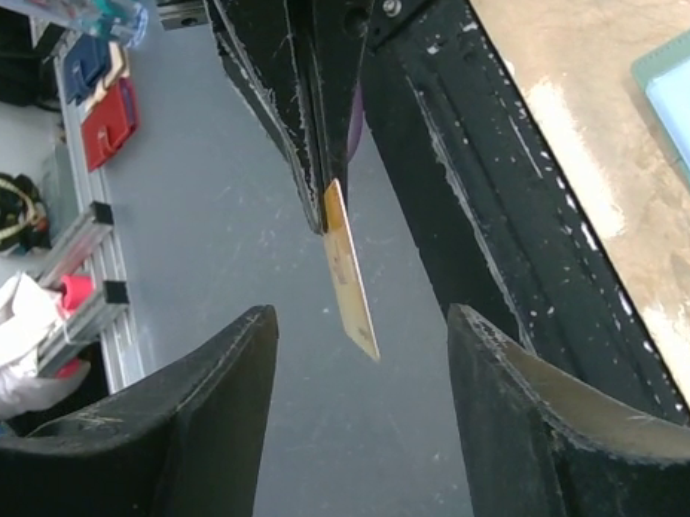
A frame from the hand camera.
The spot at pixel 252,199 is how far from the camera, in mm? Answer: Approximately 542 mm
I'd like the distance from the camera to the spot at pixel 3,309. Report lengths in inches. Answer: Approximately 32.6 in
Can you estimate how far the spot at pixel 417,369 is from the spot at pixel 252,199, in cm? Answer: Approximately 23.2 cm
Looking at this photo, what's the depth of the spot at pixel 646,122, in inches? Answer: Approximately 12.4 in
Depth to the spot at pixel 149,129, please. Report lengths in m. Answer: Approximately 0.682 m
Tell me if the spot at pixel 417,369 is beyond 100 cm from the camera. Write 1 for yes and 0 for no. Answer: 0
